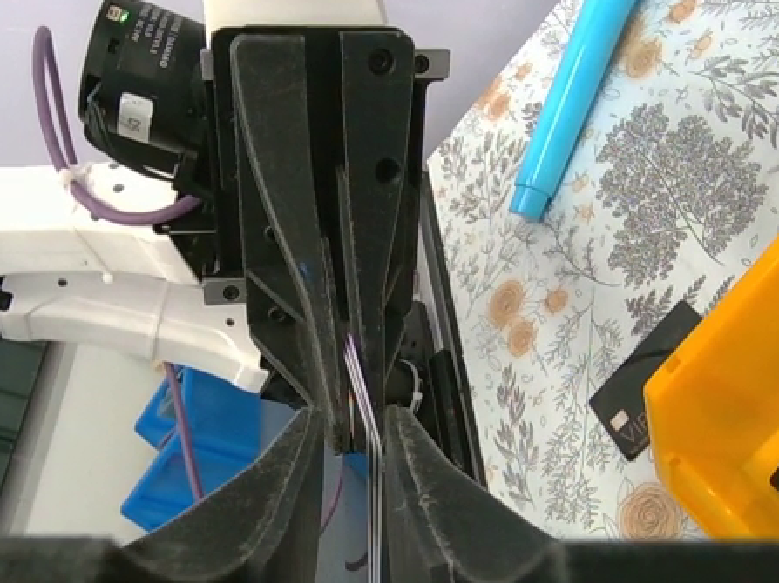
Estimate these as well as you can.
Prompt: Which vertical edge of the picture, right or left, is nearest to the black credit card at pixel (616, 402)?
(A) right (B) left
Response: A

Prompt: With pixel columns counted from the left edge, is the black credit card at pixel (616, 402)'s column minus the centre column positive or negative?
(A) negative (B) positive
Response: B

